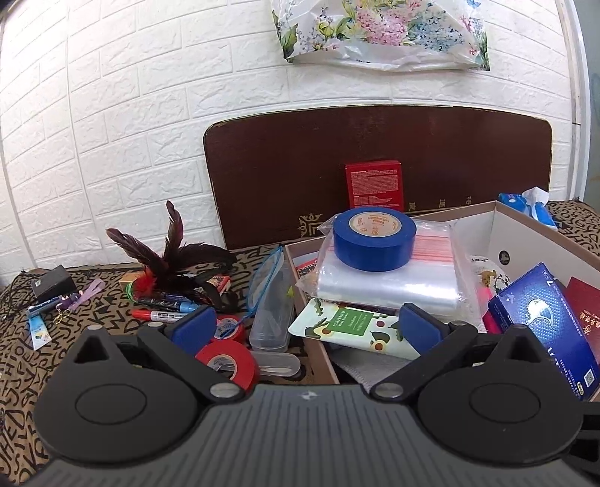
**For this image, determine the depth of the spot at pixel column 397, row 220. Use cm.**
18.5cm.

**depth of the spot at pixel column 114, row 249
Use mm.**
479mm.

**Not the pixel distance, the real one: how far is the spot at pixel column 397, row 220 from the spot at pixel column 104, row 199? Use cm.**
51.5cm.

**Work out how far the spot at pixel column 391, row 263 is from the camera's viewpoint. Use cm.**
16.9cm.

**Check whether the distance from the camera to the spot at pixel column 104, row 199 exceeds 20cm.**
Yes.

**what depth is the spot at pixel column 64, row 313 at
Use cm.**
35.8cm.

